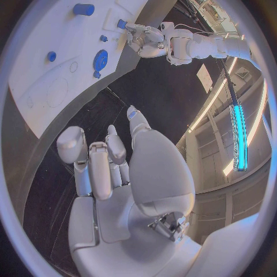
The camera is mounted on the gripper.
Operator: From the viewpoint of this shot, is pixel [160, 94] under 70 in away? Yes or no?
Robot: yes
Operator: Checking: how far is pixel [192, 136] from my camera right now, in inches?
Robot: around 84.7 in
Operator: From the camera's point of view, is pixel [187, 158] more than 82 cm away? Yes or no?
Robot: yes
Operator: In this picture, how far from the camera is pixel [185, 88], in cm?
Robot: around 80.5 cm
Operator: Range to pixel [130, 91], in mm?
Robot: around 849 mm
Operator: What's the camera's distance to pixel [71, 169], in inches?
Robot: around 19.2 in
